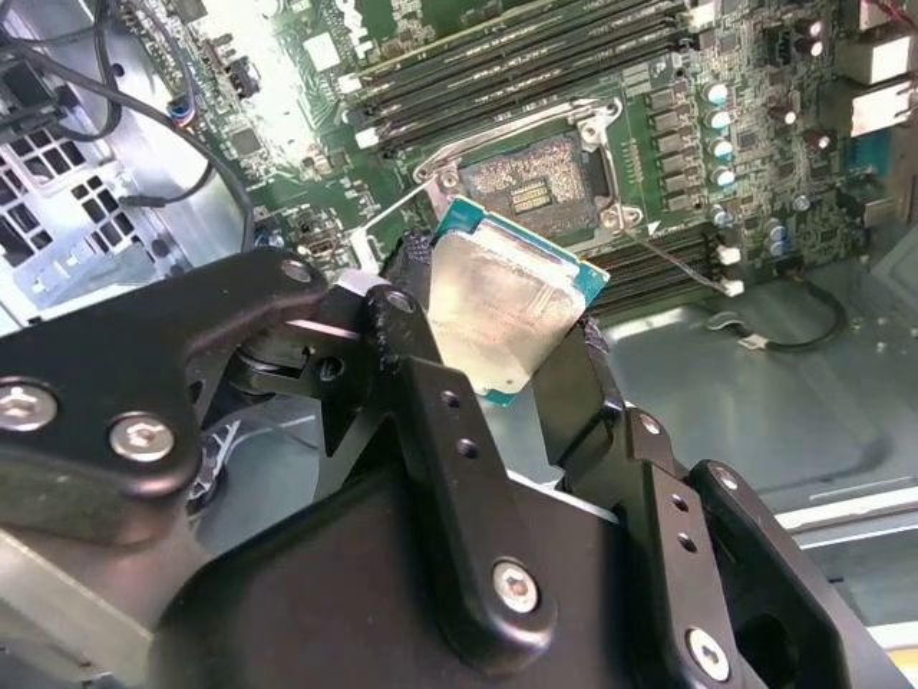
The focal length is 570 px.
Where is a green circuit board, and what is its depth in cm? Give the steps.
Position in the image: (670, 144)
Endpoints: (224, 155), (888, 155)
Apparent size = 888 - 224 = 664 px
Actual size ≈ 31.4 cm
Distance = focal length · actual size / apparent size = 570 · 31.4 / 664 = 27.0 cm
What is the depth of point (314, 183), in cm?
28.5
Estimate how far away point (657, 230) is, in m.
0.295
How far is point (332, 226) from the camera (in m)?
0.298
